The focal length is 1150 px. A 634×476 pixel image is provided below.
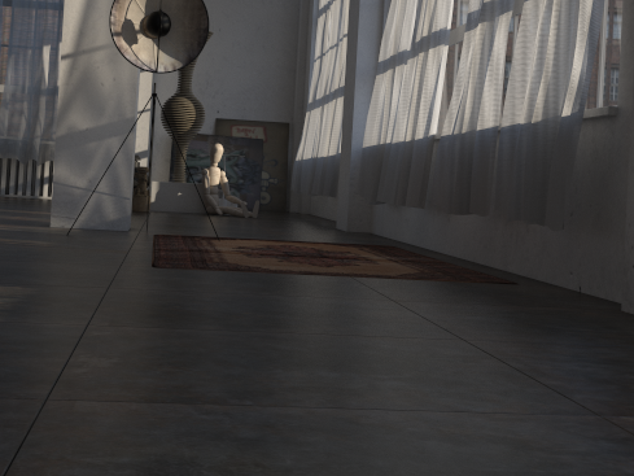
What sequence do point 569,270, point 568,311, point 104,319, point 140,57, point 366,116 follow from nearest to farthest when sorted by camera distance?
1. point 104,319
2. point 568,311
3. point 569,270
4. point 140,57
5. point 366,116

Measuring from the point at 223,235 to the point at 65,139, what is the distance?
142 centimetres

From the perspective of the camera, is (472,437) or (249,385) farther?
(249,385)

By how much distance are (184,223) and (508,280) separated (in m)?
5.50

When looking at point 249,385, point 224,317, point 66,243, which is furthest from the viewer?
point 66,243

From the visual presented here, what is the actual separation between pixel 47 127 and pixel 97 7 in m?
8.37

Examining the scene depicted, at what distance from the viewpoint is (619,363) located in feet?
10.3

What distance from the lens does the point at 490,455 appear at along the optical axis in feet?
6.39

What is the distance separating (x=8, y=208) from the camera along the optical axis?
12.4 m

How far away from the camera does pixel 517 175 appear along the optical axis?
225 inches

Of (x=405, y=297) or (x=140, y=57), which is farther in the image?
(x=140, y=57)

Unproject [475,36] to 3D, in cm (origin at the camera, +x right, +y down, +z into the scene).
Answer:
(99, -126, 710)

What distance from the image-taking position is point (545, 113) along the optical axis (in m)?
5.47

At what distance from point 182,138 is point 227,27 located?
378 cm

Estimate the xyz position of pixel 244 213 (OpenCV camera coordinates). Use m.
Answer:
(-0.86, -0.30, 13.66)

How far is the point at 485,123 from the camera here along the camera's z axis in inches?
259

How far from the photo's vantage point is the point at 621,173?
502cm

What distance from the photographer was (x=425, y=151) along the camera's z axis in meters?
8.13

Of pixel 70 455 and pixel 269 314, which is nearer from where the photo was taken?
pixel 70 455

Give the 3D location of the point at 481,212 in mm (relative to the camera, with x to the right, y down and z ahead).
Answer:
(936, -149, 6517)

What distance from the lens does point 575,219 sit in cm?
558

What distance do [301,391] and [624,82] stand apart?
3.10 metres

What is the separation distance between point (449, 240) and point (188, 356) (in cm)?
537
